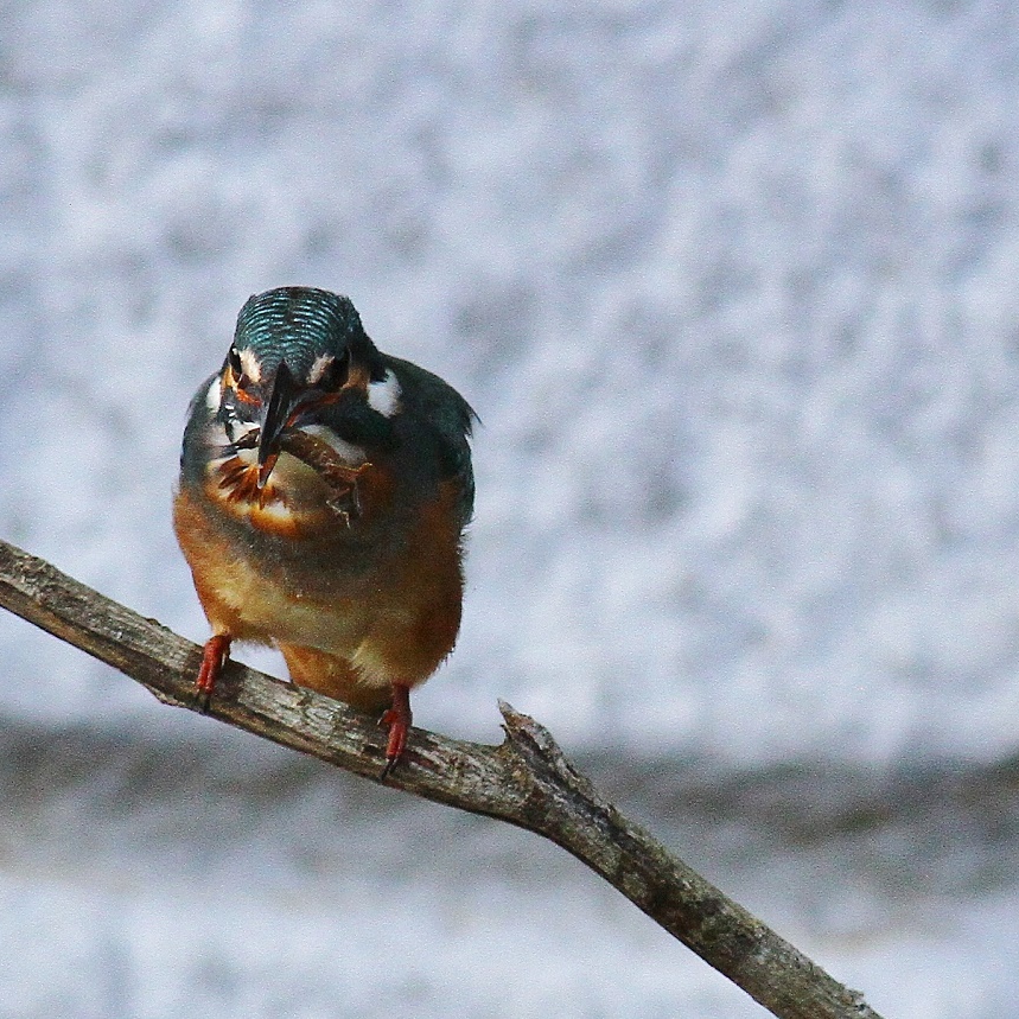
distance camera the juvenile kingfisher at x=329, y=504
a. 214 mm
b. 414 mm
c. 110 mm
b.
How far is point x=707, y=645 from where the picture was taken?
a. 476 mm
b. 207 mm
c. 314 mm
a.
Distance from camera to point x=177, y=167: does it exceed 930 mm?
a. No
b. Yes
a.
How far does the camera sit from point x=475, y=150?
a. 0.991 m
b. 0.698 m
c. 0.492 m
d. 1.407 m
c.
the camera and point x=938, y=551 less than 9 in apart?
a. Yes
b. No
b.
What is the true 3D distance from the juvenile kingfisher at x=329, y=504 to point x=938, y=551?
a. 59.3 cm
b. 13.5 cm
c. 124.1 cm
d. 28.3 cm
b.
